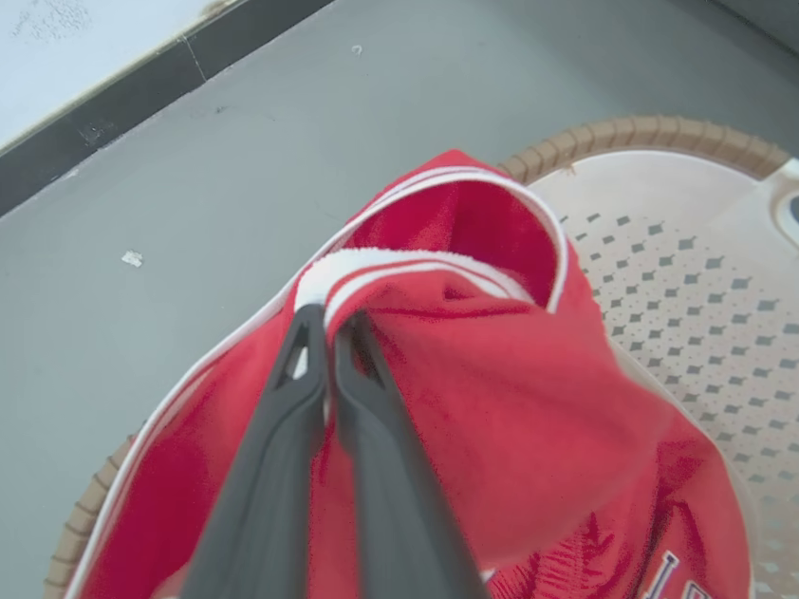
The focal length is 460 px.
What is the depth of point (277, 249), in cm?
33.3
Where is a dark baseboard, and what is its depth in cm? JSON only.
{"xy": [16, 171], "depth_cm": 35.1}
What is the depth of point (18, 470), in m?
0.298
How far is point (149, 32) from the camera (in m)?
0.336
